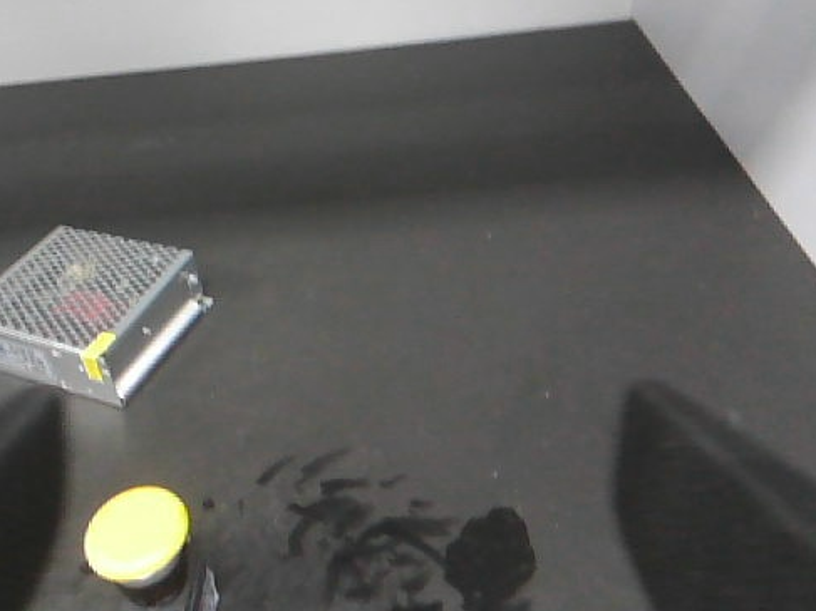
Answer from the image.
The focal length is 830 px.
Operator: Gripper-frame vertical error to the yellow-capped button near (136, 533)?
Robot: Down 14.5 cm
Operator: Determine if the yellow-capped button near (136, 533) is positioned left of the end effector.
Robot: Yep
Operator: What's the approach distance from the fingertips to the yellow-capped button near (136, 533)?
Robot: 15.2 cm
